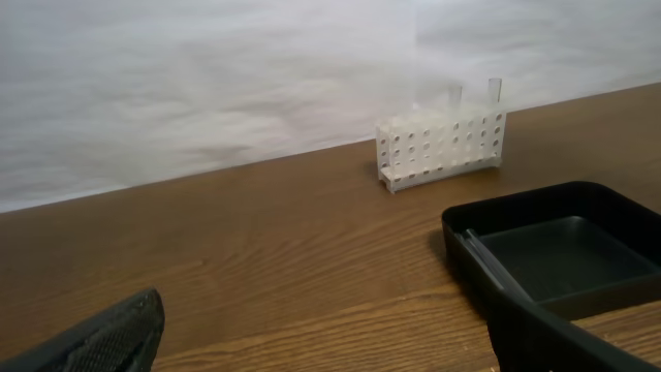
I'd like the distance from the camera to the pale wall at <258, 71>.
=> About 22.2 inches.
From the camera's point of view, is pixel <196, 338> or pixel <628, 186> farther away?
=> Pixel <628, 186>.
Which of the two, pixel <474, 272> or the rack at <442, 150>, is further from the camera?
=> The rack at <442, 150>.
